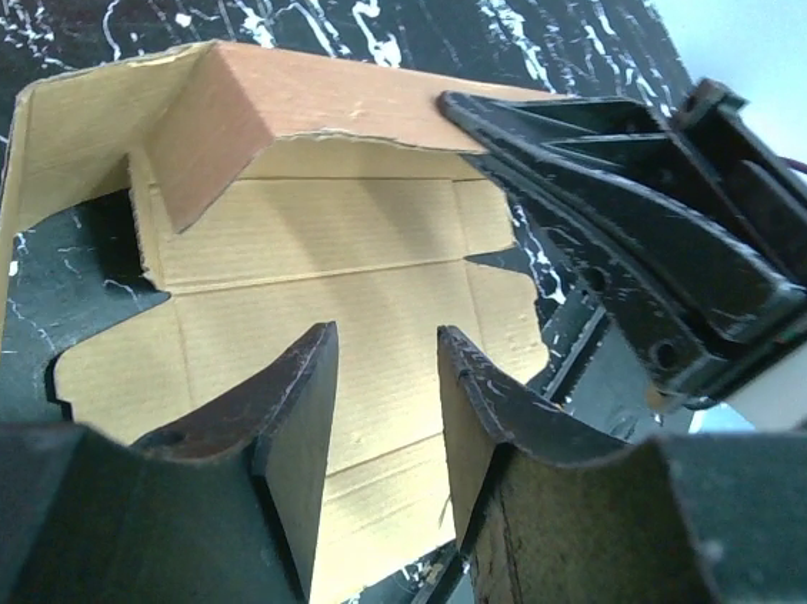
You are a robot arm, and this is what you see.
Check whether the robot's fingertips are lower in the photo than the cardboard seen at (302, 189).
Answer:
yes
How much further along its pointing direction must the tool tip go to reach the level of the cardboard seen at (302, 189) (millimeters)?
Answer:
124 mm
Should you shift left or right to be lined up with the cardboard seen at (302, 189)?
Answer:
left
